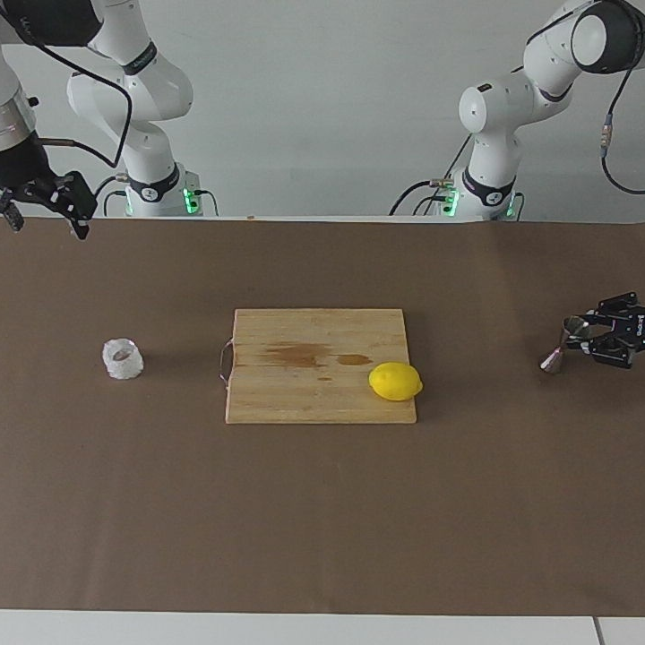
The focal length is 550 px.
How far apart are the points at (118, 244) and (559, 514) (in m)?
1.001
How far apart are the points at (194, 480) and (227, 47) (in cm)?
122.9
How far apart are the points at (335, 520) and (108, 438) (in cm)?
40.5
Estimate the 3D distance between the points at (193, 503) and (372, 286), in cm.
54.9
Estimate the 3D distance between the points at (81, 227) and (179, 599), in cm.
53.9
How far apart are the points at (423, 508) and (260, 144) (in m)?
1.350
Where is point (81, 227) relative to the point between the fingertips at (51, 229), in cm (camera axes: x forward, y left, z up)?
-2.3, -5.1, -0.2
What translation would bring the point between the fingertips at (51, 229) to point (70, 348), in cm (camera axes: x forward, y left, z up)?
29.8, 10.4, -17.5
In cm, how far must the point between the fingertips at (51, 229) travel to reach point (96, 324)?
36.1
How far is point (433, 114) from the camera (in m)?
1.743
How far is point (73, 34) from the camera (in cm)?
56.2
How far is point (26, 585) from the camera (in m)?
0.799
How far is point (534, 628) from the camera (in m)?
0.773
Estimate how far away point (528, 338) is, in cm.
106.7
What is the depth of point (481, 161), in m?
1.255
